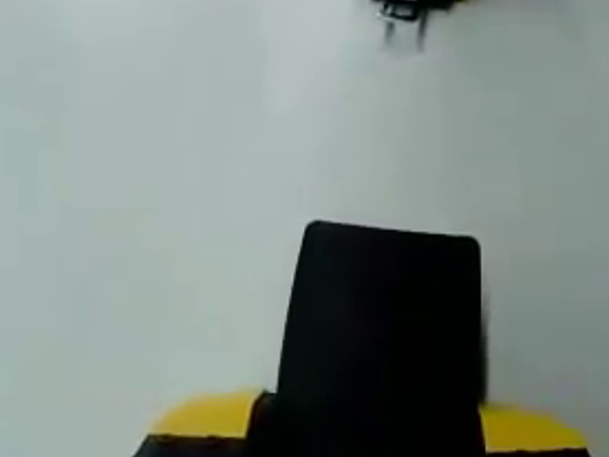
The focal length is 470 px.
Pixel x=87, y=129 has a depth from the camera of 20.4 cm.
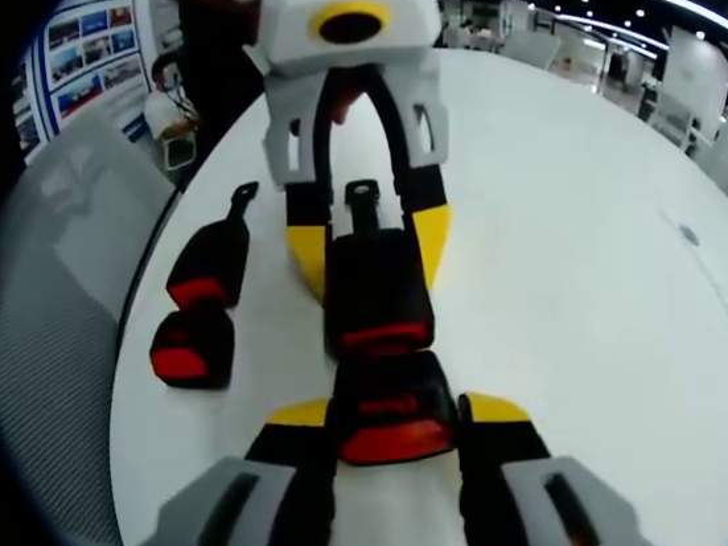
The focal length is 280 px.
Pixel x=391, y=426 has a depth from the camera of 9.2 cm.
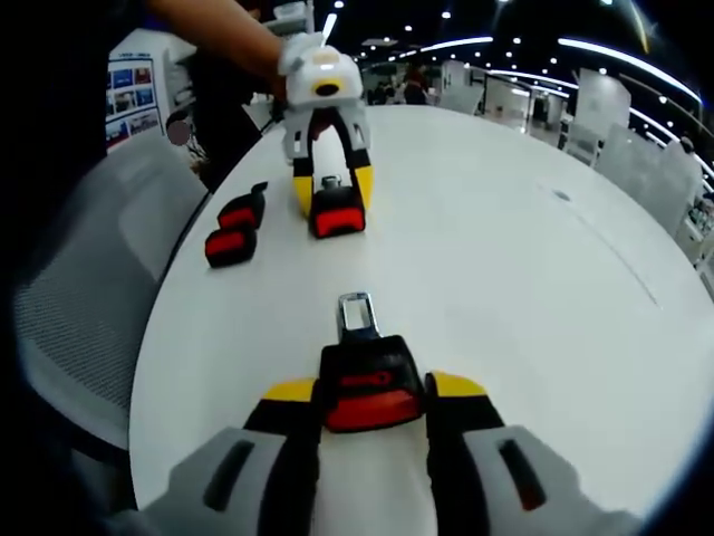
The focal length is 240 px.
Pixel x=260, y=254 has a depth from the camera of 21.6 cm.
